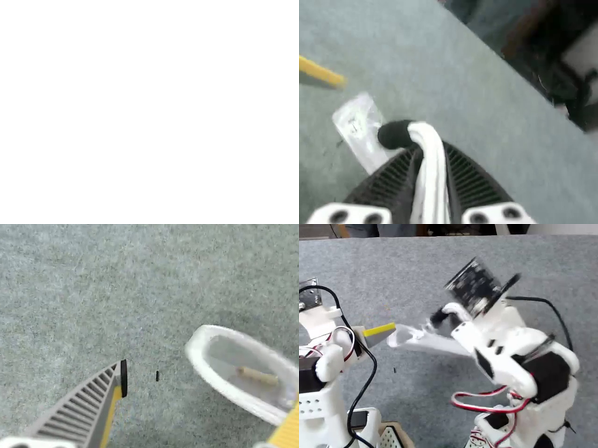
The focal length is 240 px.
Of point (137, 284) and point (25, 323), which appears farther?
point (137, 284)

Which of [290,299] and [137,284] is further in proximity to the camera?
[290,299]

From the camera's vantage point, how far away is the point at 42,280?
282mm

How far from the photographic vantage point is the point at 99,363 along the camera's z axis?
0.926 ft

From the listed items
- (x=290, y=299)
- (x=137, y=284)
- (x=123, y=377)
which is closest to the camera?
(x=123, y=377)

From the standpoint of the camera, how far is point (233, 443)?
30.6 centimetres

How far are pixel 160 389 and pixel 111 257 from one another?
6.86 inches

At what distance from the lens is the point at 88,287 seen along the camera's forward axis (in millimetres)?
291

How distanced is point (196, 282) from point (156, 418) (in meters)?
0.18

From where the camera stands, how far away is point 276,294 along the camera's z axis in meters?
0.34

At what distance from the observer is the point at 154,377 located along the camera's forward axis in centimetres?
29.5

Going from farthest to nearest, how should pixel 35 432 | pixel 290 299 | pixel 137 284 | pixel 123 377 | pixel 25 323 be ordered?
pixel 290 299 → pixel 137 284 → pixel 25 323 → pixel 123 377 → pixel 35 432

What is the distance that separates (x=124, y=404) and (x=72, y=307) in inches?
5.16

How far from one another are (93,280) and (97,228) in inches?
2.70

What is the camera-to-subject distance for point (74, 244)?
29.4cm

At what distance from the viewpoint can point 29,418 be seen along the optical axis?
259mm

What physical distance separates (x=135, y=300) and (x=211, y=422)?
0.18m

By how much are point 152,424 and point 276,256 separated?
0.28 m

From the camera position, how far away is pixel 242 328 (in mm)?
324

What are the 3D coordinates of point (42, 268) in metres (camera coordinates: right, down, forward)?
(-0.129, -0.082, 0.284)

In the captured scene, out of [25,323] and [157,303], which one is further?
[157,303]

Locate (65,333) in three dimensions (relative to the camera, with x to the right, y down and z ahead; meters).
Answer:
(-0.099, -0.003, 0.279)

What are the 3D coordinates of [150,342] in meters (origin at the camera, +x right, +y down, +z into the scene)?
(0.002, 0.008, 0.298)
